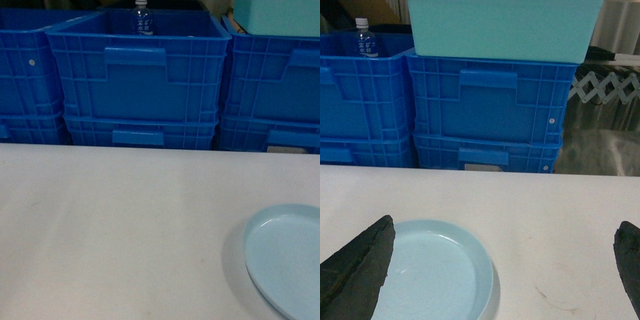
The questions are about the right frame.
In the camera on the hand, the pale teal bin near [502, 27] is how much up or down from the gripper center line?
Moving 5.0 cm up aligns it.
What's the approach-axis offset to the pale teal bin near [502, 27] from the fingertips?
Still 41.7 cm.
